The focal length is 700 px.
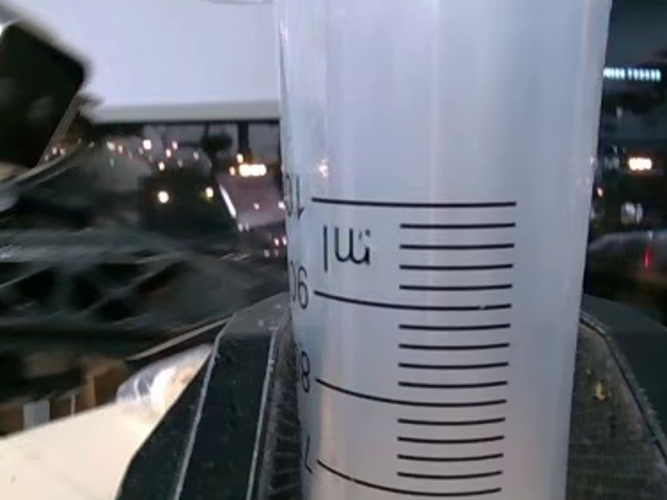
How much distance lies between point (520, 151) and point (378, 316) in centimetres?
2.1

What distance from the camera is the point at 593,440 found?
7.4 cm

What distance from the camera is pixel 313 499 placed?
0.082 m

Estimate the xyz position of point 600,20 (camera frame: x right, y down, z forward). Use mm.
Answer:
(27, -23, 72)

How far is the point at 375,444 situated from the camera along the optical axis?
0.243 ft

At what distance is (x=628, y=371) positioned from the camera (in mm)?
69

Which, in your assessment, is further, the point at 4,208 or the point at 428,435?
the point at 4,208

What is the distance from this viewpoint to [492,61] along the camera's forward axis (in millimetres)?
67

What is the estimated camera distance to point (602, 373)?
7.3cm

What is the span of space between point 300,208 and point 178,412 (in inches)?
0.99

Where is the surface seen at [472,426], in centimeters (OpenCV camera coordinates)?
(1.4, 1.8, 7.1)

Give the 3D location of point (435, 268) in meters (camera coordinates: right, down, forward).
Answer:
(0.010, 0.002, 0.069)

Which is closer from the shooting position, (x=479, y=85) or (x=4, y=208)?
(x=479, y=85)

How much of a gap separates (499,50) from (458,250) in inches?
0.75

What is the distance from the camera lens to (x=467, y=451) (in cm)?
7.2

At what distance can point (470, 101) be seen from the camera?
0.067m

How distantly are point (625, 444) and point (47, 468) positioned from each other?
0.647m

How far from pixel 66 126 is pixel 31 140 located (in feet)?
0.034

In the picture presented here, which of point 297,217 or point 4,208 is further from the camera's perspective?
point 4,208

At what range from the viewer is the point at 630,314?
0.261ft
